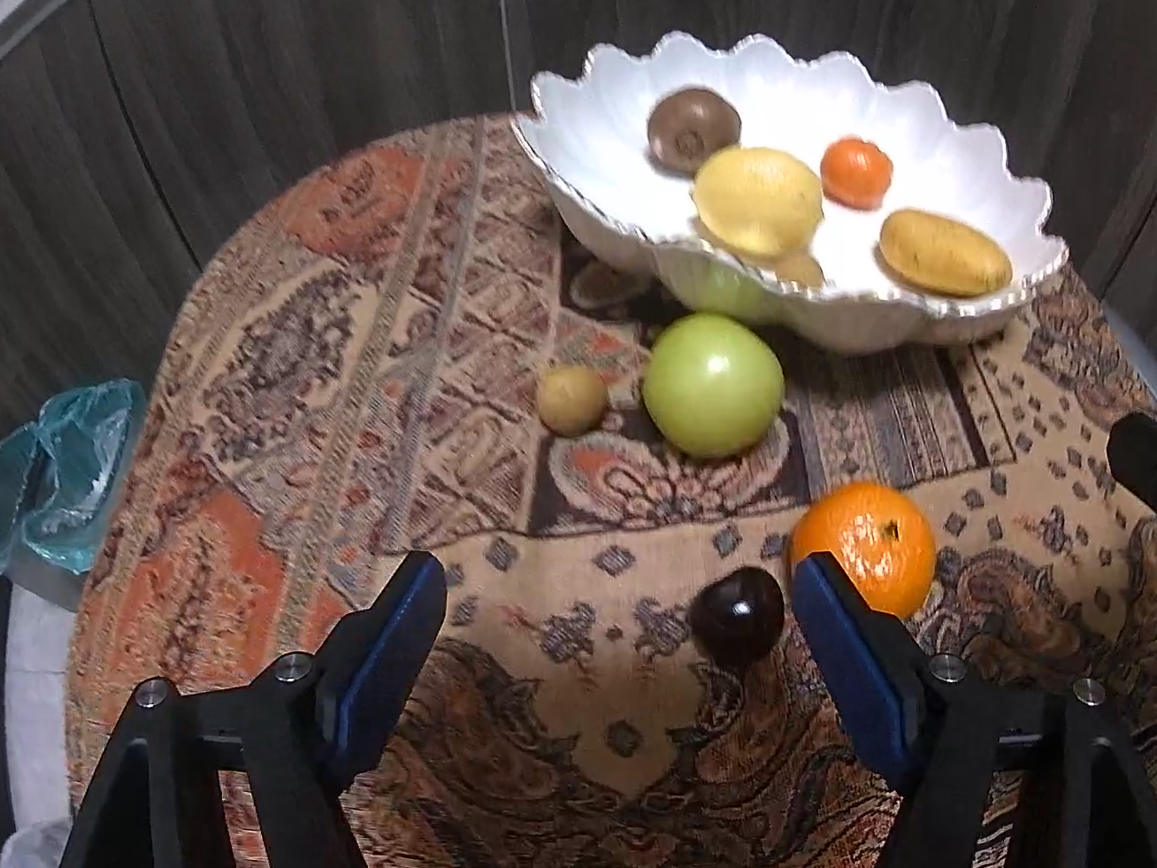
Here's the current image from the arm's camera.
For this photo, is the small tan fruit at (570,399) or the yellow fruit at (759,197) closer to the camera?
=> The small tan fruit
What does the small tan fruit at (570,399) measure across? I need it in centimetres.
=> Approx. 2.6 cm
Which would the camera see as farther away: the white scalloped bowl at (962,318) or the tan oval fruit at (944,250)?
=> The tan oval fruit
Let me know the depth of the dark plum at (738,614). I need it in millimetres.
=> Approx. 142 mm
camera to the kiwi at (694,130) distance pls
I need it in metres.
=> Approx. 0.267 m
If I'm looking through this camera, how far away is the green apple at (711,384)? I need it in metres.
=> Approx. 0.171 m
